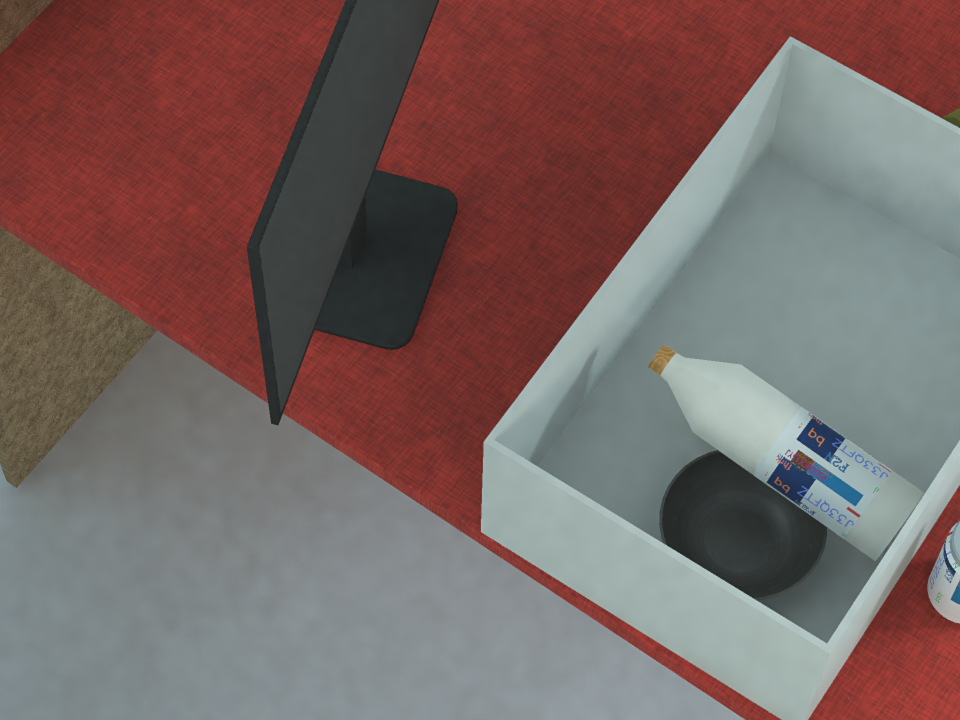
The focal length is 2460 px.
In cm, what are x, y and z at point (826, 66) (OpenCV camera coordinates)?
(37.8, -32.0, 268.2)

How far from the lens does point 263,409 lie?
3.730m

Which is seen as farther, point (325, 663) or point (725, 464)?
point (325, 663)

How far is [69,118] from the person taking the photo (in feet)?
9.488

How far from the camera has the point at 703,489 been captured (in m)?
2.653

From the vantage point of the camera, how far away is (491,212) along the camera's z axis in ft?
9.313

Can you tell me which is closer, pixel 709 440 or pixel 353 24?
pixel 353 24

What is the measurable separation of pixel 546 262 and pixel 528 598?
90.7cm

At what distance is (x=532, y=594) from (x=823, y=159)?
101.0 cm

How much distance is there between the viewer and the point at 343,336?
9.032ft

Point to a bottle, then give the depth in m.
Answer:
(790,450), 2.542 m

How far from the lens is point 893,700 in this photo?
256.4cm

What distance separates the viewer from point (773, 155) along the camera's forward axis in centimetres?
287.7

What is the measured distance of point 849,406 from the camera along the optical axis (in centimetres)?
272.3

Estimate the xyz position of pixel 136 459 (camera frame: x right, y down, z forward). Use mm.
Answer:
(-515, 149, 3687)

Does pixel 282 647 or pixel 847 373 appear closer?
pixel 847 373

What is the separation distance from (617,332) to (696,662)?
1.220ft

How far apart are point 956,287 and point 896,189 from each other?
13.2cm
